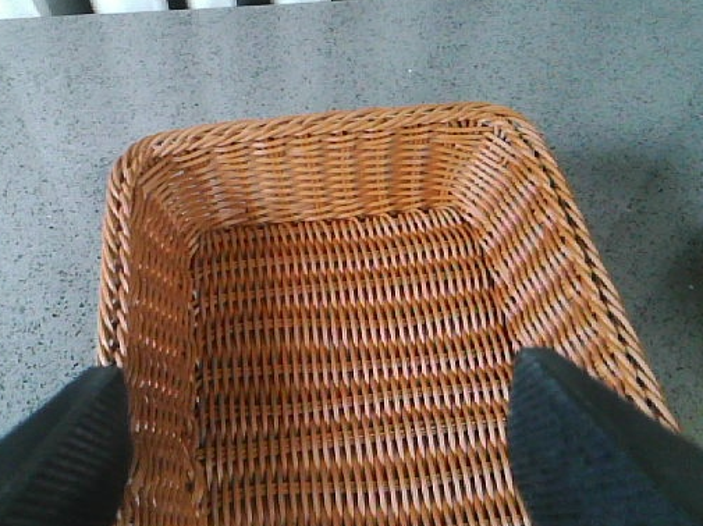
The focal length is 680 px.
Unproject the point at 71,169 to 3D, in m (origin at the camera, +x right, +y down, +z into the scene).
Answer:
(-0.188, -0.063, 0.455)

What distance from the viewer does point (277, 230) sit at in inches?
16.41

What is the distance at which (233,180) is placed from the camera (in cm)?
40.0

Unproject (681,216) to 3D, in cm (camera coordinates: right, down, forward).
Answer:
(21.7, -3.1, 45.6)

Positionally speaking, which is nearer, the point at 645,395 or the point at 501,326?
the point at 645,395

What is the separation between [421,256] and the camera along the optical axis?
40.6 cm

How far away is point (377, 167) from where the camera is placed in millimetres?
409

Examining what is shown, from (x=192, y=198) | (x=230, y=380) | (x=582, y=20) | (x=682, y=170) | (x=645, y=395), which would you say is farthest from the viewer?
(x=582, y=20)

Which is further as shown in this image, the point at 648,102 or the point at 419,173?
the point at 648,102

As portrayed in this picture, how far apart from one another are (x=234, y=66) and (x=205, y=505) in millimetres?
326

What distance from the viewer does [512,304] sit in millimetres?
384

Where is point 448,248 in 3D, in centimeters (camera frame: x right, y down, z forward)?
(5.8, -0.9, 41.1)

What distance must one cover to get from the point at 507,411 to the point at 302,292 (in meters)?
0.127

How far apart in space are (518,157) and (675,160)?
0.525ft

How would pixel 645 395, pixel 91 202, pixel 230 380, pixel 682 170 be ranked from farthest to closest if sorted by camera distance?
pixel 682 170 → pixel 91 202 → pixel 230 380 → pixel 645 395

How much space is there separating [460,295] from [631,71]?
270 millimetres

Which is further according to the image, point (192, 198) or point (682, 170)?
point (682, 170)

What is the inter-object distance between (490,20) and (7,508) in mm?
561

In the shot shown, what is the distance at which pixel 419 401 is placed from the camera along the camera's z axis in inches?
14.13

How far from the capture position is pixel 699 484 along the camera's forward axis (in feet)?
0.244

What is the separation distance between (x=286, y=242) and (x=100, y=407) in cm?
31.5

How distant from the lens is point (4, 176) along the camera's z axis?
0.449m

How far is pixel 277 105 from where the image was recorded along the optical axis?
19.52 inches
